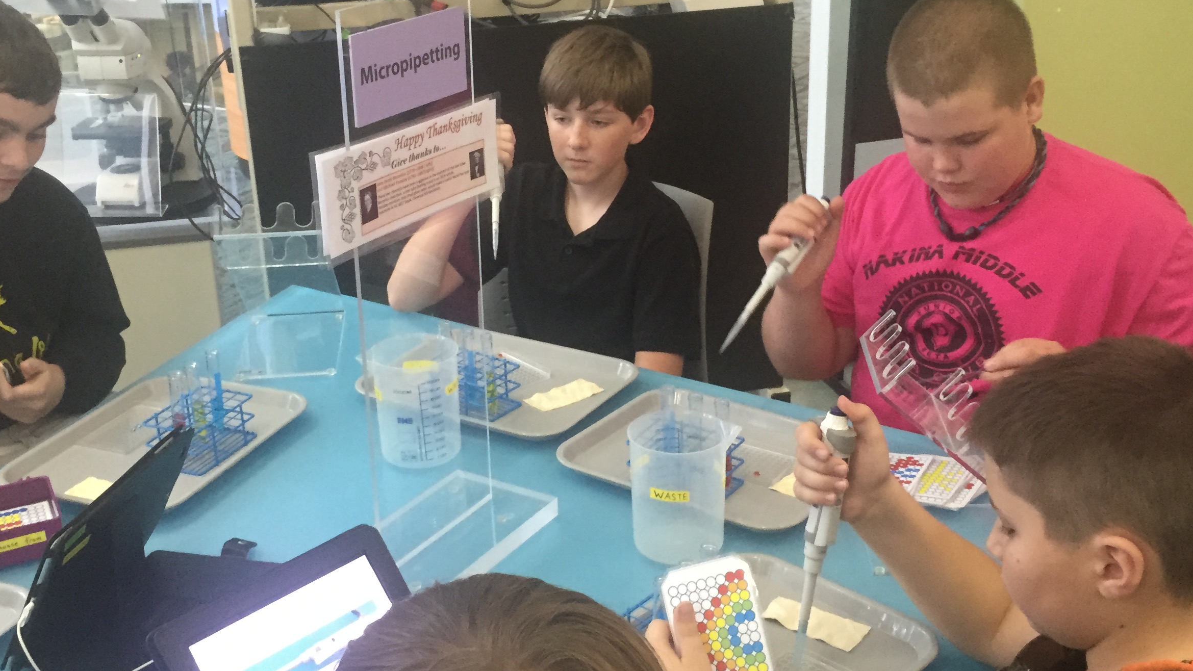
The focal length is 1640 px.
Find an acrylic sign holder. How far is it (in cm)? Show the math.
Position in the image: (484, 380)
Edges: (379, 0), (459, 575)
Size in pixels = √((459 − 379)² + (575 − 0)²) = 581 px
Physical size ≈ 54.9 cm
Distance = focal length × physical size ÷ size in pixels = 1640 × 54.9 ÷ 581 = 155.0 cm
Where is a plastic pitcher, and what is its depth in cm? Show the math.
Position in the image: (677, 485)
Edges: (677, 410), (679, 561)
Size in pixels = √((679 − 677)² + (561 − 410)²) = 151 px
Physical size ≈ 13.8 cm
Distance = focal length × physical size ÷ size in pixels = 1640 × 13.8 ÷ 151 = 149.9 cm
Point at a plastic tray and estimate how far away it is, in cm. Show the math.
Position in the image: (133, 437)
Edges: (0, 470), (303, 407)
Size in pixels = √((303 − 0)² + (470 − 407)²) = 309 px
Physical size ≈ 32.6 cm
Distance = focal length × physical size ÷ size in pixels = 1640 × 32.6 ÷ 309 = 173.0 cm
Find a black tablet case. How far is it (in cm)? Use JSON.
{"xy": [118, 582], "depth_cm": 138.8}
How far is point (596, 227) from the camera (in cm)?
207.8
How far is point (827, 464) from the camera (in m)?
1.336
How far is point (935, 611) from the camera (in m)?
1.361
